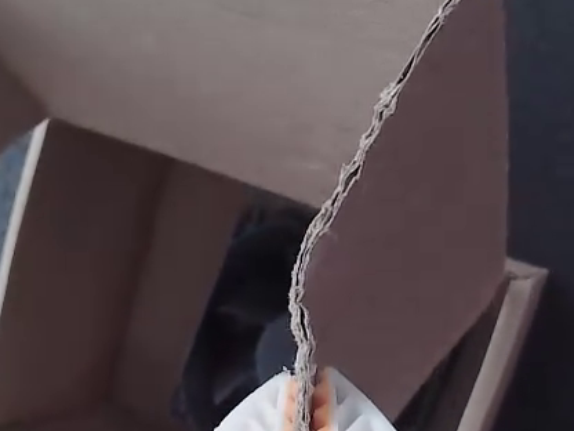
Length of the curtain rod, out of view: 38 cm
> Depth reading at the box at x=72, y=322, in m? A rough figure will do.
0.30 m
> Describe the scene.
A brown cardboard box stands open, with a flap raised toward the camera and its rough, corrugated edge running down the middle of the view. White gripper fingers with orange inner pads hold the edge at the bottom. Something dark sits in the shadows inside the box.
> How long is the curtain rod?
38 cm
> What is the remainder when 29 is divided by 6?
The remainder is 5, because 6 times 4 is 24 and 29 minus 24 is 5.
> quick check: point x=229, y=305 or point x=473, y=422 closer to cam?
Point x=473, y=422
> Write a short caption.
A gripper with white and orange fingers holds the flap of an open cardboard box.
